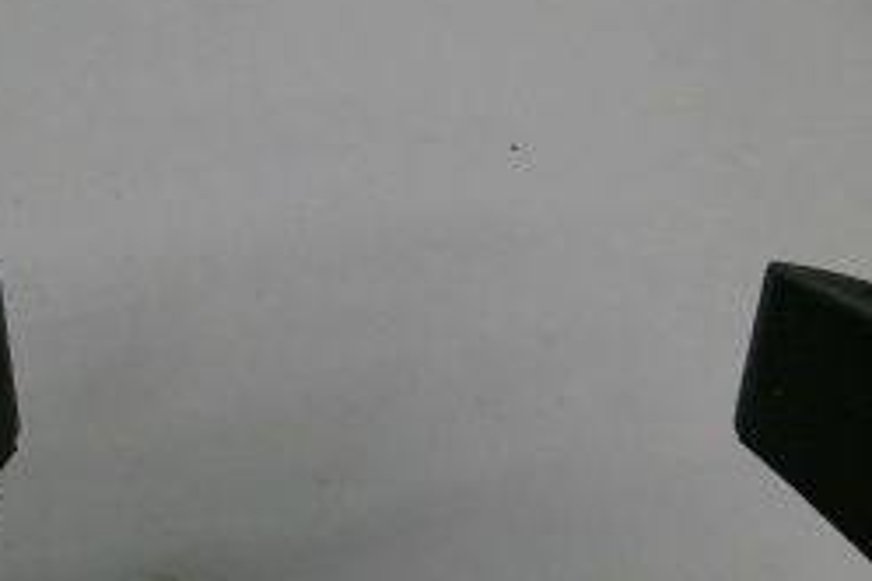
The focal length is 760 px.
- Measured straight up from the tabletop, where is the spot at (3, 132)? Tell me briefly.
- The spot at (3, 132) is 0.000 metres above the tabletop.
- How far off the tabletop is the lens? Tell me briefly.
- The lens's height over the tabletop is 0.135 metres.
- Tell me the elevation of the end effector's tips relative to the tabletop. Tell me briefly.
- The tool tip's height over the tabletop is 0.035 metres.
